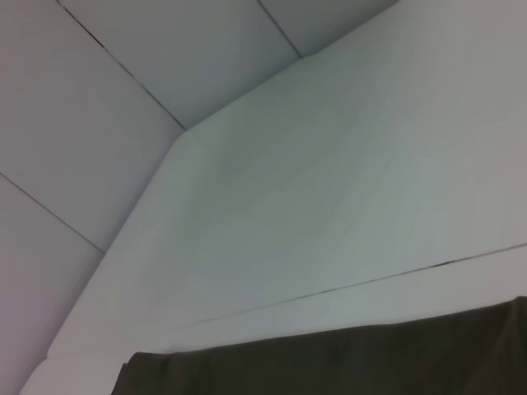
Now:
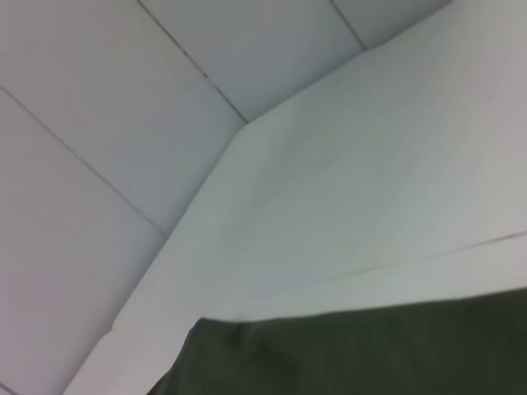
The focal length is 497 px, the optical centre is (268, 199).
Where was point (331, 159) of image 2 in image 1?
[269, 173]
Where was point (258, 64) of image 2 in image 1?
[193, 70]
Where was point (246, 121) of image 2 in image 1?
[184, 128]
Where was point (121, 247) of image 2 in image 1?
[52, 268]
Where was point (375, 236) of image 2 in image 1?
[313, 260]
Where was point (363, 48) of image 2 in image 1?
[299, 56]
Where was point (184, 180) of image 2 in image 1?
[119, 193]
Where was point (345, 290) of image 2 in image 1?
[284, 320]
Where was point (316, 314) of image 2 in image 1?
[255, 346]
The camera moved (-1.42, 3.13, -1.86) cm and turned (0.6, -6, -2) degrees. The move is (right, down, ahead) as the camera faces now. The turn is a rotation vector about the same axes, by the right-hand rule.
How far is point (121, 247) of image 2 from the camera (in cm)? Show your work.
Match in image 1: (52, 268)
Lens distortion: small
Corrected for the turn = (52, 268) rotated by (-0.6, 6, 2) degrees = (109, 264)
Disparity in y = 264 - 247 = 17 px
Pixels from centre = 264 - 199 = 65 px
Depth = (focal length · move down - pixels from centre · move ahead) / disparity = (497 · 3.13 - 65 · (-1.86)) / 17 = (1555.61 - (-120.9)) / 17 = 1676.51 / 17 = 98.6 cm
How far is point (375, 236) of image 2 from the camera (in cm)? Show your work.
Match in image 1: (313, 260)
Lens distortion: small
Corrected for the turn = (313, 260) rotated by (-0.6, 6, 2) degrees = (364, 269)
Disparity in y = 269 - 236 = 33 px
Pixels from centre = 269 - 199 = 70 px
Depth = (focal length · move down - pixels from centre · move ahead) / disparity = (497 · 3.13 - 70 · (-1.86)) / 33 = (1555.61 - (-130.2)) / 33 = 1685.81 / 33 = 51.1 cm
